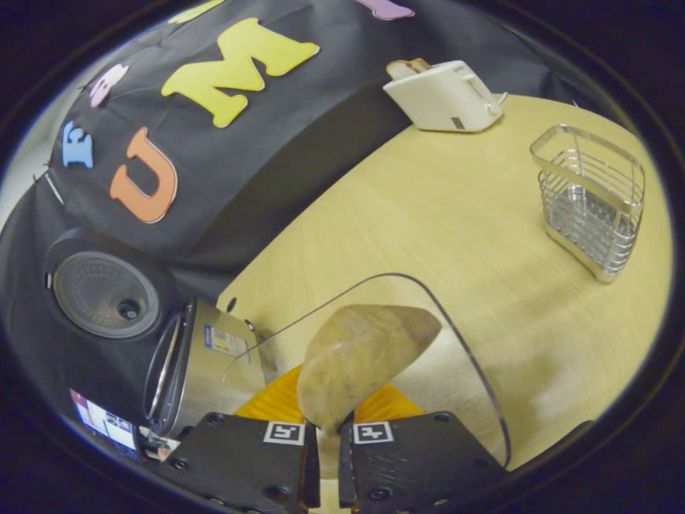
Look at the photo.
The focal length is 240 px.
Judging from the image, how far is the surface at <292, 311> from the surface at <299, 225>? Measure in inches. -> 12.0 in
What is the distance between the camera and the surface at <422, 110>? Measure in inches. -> 15.0 in
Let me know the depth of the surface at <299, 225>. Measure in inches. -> 24.7 in
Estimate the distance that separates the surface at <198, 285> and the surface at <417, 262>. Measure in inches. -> 35.1 in
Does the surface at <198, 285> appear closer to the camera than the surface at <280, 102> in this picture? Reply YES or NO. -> NO
